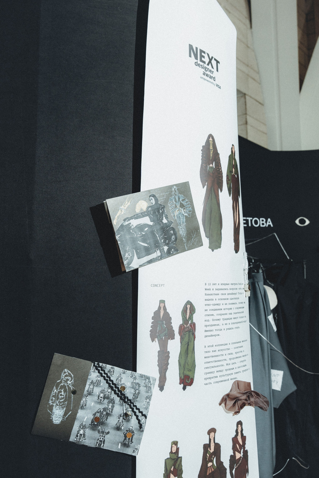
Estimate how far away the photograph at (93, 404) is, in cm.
116.1
